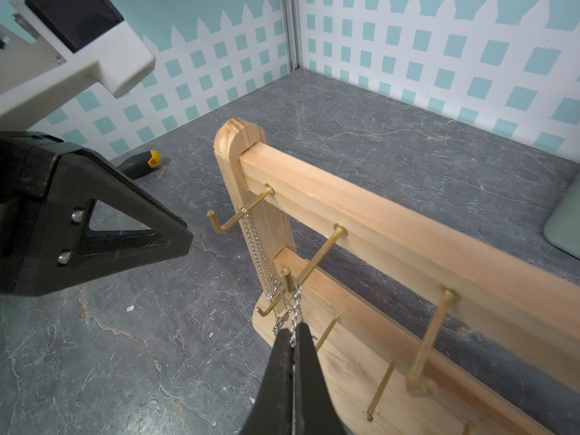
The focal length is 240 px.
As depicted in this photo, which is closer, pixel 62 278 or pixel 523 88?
pixel 62 278

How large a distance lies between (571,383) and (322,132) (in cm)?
43.5

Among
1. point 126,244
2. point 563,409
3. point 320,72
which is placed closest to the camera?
point 126,244

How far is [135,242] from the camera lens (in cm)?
16.7

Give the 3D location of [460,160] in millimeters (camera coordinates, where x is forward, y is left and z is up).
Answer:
(369, -261, 82)

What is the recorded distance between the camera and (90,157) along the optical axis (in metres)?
0.143

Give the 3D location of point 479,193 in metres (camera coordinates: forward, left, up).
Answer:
(0.327, -0.256, 0.031)

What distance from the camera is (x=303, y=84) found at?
608 millimetres

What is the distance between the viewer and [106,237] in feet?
0.531

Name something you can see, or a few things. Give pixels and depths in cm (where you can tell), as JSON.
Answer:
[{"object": "necklace", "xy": [294, 302]}, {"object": "jewelry display stand", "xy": [382, 233], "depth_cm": 8.8}]

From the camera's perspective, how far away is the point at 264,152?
121 mm

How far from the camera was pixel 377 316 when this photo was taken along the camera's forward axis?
0.160 meters

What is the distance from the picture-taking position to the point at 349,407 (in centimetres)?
19.7

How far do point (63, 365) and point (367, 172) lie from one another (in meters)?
0.428

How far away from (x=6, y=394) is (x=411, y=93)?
73.1 cm

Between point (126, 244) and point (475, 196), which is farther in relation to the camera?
point (475, 196)

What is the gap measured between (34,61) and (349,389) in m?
0.279

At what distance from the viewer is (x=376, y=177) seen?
36.9 cm
